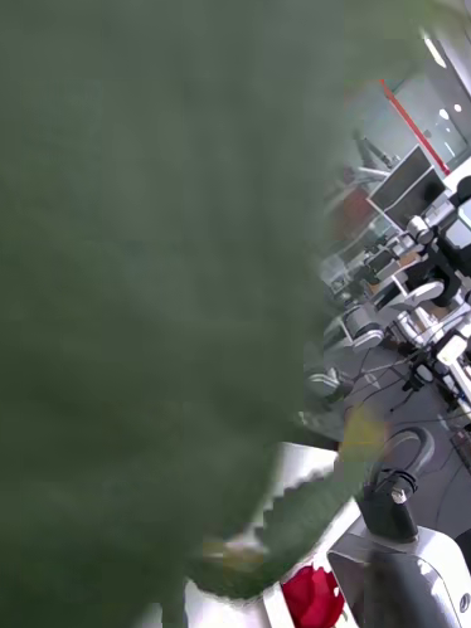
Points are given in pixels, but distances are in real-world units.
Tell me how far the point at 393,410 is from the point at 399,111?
171.36 inches

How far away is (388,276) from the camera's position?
7.756ft

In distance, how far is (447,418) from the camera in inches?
191.30

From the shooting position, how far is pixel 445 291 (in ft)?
7.18

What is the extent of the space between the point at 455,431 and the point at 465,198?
3331 mm

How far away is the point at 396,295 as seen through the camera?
7.363 ft

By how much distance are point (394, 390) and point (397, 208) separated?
5.354ft

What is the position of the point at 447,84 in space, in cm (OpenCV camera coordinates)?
(269.2, -291.3, 623.0)

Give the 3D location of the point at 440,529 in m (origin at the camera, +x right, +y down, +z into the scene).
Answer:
(1.330, 1.403, 3.154)

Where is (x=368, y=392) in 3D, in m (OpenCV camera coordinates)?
(1.010, 0.595, 3.737)

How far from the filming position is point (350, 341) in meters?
2.31

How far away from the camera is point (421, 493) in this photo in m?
3.31

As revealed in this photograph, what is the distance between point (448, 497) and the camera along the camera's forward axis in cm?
362.3

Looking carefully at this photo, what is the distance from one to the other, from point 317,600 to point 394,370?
12.839 feet

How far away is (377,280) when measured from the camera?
242.2cm

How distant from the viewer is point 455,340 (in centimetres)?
203.2
